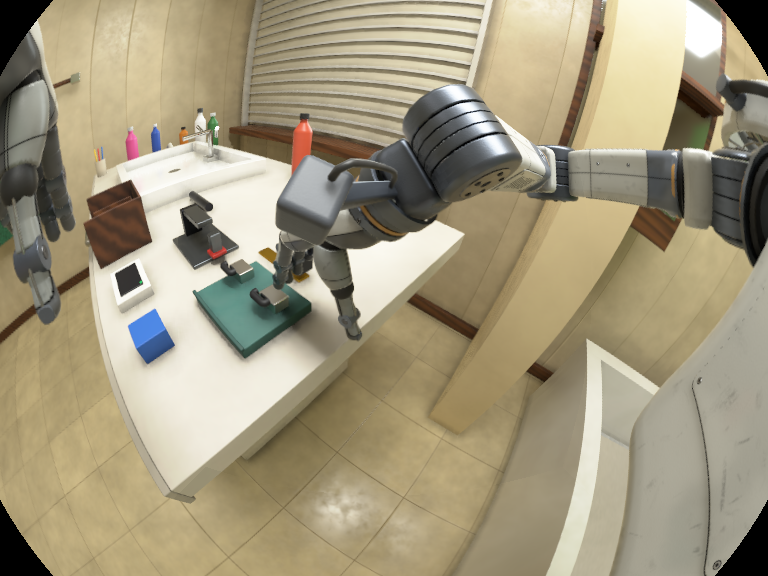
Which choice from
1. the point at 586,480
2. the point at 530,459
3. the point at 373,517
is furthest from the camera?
the point at 530,459

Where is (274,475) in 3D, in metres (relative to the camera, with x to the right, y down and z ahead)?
(-0.427, 0.731, 0.788)

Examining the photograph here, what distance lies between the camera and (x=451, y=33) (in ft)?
2.647

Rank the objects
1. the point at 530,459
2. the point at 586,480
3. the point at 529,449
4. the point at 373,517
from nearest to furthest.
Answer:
the point at 586,480
the point at 373,517
the point at 530,459
the point at 529,449

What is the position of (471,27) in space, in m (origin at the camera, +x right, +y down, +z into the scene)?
(0.403, -1.199, 0.743)

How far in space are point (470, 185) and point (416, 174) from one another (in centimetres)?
3.8

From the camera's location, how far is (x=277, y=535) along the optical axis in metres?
0.600

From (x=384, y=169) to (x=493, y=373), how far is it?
2.751 ft

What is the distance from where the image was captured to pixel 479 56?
2.550ft

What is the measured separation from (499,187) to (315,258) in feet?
0.531

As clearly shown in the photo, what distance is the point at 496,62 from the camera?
790 millimetres

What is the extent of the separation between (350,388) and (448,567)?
933 mm

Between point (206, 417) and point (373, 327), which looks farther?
point (373, 327)

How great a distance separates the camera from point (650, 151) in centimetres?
14.2

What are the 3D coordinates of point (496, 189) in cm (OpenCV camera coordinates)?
(9.1, -7.9, 19.0)

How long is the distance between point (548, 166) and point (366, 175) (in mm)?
213

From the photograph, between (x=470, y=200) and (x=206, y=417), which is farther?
(x=470, y=200)

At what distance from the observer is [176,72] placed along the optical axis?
1.096m

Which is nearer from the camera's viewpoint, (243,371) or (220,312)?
(243,371)

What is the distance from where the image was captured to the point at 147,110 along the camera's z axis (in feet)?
3.600

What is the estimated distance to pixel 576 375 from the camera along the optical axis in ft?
2.839

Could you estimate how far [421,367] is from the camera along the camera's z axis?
1341 millimetres

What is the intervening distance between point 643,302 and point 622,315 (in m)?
0.137
